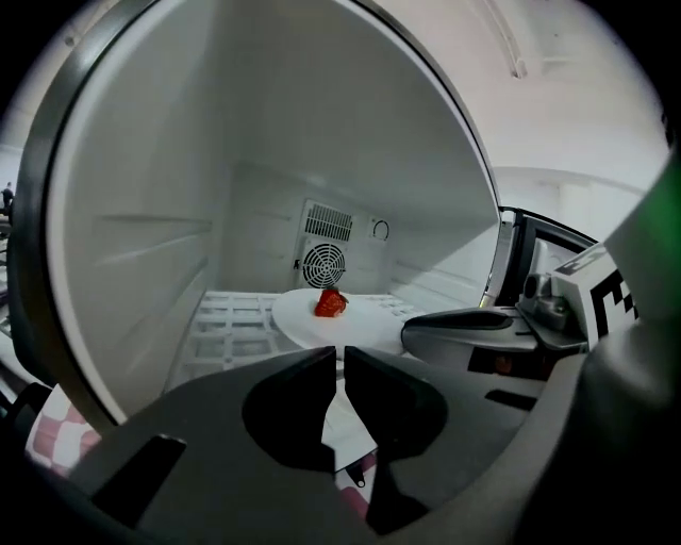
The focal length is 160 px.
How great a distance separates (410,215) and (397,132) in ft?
0.682

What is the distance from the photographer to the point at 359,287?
33.3 cm

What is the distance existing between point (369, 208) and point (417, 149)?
0.186 metres

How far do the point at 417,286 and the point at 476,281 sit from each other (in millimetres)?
110

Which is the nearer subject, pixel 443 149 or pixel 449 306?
pixel 443 149

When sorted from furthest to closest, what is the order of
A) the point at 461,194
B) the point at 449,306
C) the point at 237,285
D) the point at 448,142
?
the point at 449,306 > the point at 237,285 > the point at 461,194 > the point at 448,142

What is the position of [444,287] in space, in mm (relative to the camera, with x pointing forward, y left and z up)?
(260, -188, -31)

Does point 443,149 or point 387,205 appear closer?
point 443,149

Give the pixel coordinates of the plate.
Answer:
[362,318]

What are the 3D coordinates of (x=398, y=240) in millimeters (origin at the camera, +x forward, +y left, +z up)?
(344, -130, 68)

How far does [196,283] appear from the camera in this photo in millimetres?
123

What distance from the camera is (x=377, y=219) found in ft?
1.021

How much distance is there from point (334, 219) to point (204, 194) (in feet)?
0.625

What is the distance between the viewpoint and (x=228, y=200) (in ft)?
0.559

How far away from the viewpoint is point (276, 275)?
232 mm

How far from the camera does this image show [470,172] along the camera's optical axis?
110mm

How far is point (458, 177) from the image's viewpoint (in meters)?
0.124

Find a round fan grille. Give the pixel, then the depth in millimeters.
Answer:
[322, 264], 259 millimeters

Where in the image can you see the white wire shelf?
(230, 318)

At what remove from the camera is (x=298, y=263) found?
0.245m
